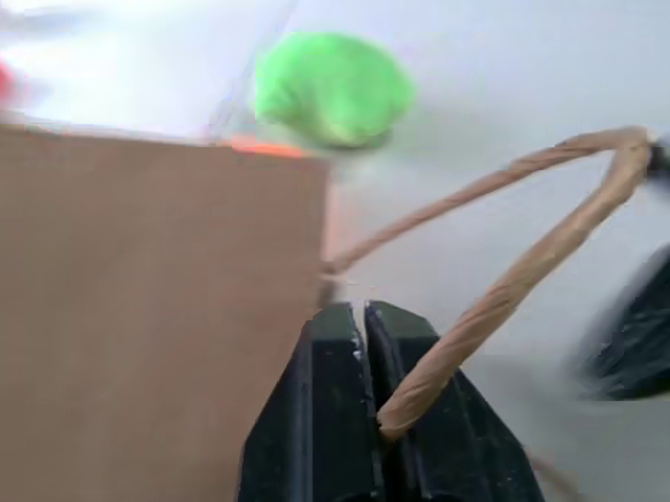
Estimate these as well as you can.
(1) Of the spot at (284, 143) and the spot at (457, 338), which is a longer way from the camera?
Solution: The spot at (284, 143).
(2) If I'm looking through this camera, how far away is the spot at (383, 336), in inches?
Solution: Approx. 2.9 inches.
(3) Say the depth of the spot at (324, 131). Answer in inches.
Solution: Approx. 13.5 inches.
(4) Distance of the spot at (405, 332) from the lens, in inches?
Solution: Approx. 2.9 inches.
